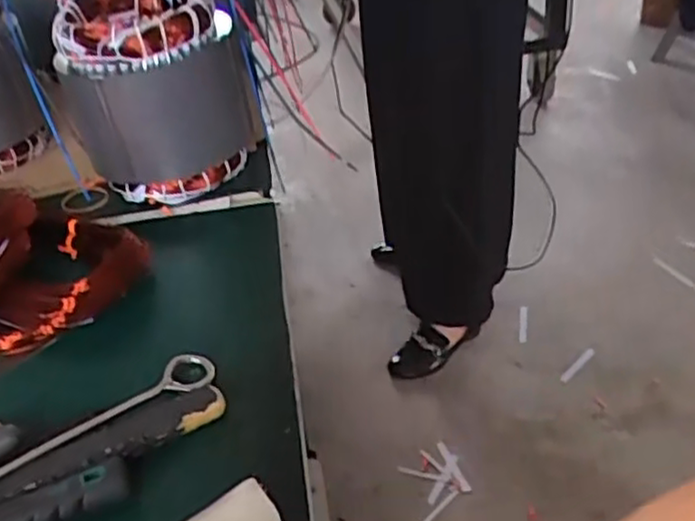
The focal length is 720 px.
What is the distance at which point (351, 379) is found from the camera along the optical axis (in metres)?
1.594

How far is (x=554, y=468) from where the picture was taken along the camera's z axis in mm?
1290

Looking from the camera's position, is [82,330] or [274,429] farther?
[82,330]

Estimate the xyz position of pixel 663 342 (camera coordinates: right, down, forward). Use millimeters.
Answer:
(647, 168, 1521)

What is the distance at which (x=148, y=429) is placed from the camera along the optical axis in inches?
17.06

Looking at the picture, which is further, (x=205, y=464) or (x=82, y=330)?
(x=82, y=330)

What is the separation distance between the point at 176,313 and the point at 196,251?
0.196ft

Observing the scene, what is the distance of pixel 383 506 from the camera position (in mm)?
1216

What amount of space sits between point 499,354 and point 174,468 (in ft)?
3.570

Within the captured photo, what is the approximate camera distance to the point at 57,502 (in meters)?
0.394

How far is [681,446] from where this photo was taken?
1328 millimetres

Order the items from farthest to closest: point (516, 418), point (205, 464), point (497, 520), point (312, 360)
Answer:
point (312, 360) → point (516, 418) → point (497, 520) → point (205, 464)

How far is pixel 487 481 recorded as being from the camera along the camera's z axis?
125.6 cm

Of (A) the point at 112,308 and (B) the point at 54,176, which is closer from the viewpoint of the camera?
(A) the point at 112,308

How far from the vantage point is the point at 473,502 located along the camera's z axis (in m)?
1.226

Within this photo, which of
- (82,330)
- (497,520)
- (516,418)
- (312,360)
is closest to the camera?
(82,330)

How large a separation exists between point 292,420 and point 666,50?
100.25 inches

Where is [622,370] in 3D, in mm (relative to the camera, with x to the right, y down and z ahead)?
(542, 217, 1460)

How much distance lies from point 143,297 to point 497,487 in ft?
2.863

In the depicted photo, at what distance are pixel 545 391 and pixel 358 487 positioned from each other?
0.420 m

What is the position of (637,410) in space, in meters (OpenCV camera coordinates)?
(0.556, 0.290, 1.423)

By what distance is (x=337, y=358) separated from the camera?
1.569m

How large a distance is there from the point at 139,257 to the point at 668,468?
3.612 ft
